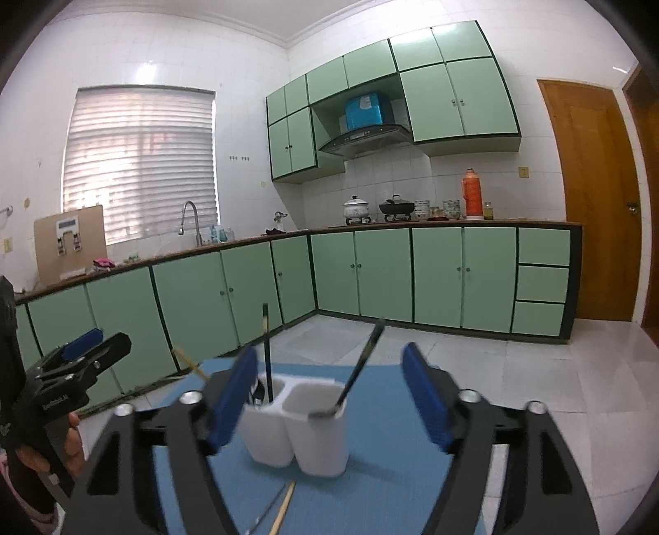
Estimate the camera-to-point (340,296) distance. Close to 220 centimeters.
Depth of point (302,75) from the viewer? It's 192 centimeters away.
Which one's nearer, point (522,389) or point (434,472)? Point (434,472).
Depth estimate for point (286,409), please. That's 26 centimeters.
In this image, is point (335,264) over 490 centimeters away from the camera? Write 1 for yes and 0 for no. 0
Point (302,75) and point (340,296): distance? Roughly 225 centimeters.
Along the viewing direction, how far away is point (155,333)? The depth is 123 centimeters.
